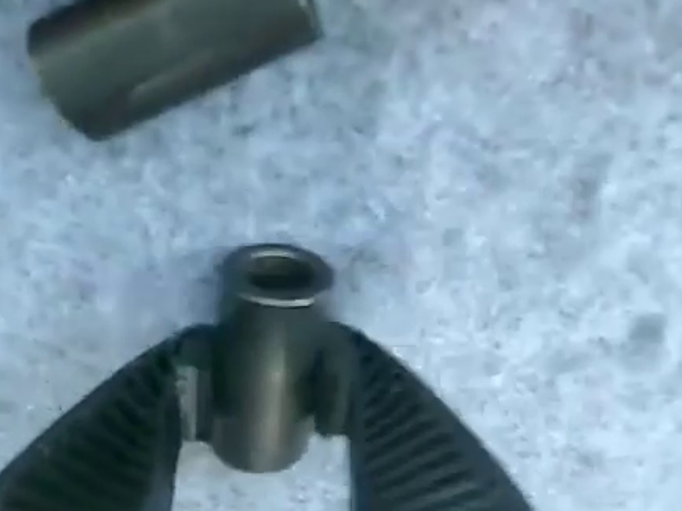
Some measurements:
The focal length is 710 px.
Which is further into the scene, the spot at pixel column 624, row 16 or the spot at pixel column 32, row 295?
Options: the spot at pixel column 32, row 295 | the spot at pixel column 624, row 16
=> the spot at pixel column 32, row 295
Which is the closer of the two, the spot at pixel column 134, row 220 or the spot at pixel column 164, row 5?
Options: the spot at pixel column 134, row 220 | the spot at pixel column 164, row 5
=> the spot at pixel column 164, row 5
Can you tell how far the dark sleeve at column 273, row 316 is from the camera?
Options: 16 cm | 10 cm
=> 10 cm
